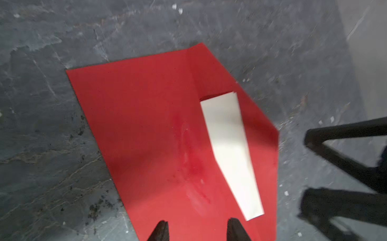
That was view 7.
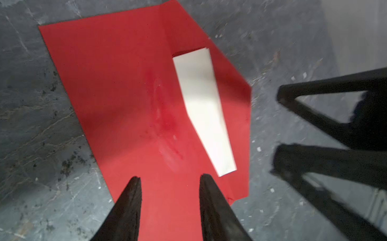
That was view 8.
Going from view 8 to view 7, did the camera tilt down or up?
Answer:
Up.
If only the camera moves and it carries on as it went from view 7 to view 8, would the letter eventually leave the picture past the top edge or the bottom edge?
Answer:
The top edge.
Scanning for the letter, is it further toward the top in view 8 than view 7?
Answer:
Yes.
